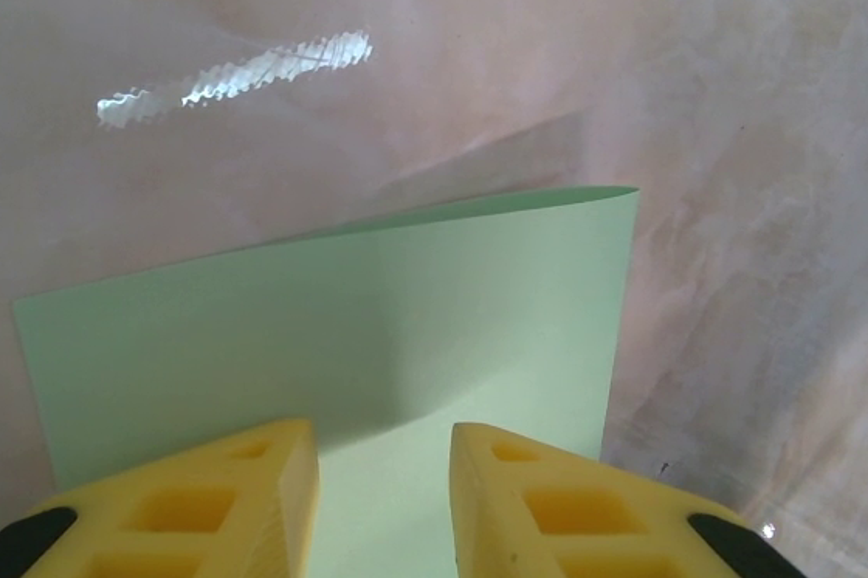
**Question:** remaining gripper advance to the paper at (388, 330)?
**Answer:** 0.008 metres

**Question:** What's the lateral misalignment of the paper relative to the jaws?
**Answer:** 0.001 metres right

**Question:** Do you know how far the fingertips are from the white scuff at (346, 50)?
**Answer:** 0.059 metres

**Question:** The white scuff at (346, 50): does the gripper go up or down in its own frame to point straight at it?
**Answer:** up

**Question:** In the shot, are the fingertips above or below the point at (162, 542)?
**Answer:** above

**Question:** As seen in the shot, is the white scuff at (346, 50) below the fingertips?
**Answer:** no

